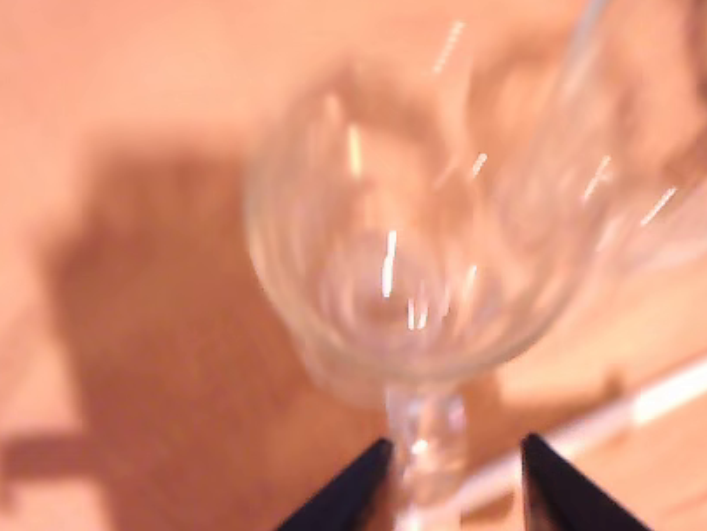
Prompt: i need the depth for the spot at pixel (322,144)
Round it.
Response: 26 centimetres

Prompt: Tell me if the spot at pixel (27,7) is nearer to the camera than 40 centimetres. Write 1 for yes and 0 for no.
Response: 1

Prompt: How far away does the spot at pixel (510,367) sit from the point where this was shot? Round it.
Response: 25 centimetres

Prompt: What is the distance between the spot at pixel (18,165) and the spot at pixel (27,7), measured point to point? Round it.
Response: 5 centimetres

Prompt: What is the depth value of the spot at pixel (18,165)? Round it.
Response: 26 centimetres

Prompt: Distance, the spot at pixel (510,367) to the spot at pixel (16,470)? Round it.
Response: 15 centimetres

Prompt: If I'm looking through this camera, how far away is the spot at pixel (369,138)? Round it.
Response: 26 centimetres

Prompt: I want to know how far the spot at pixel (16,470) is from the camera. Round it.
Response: 24 centimetres

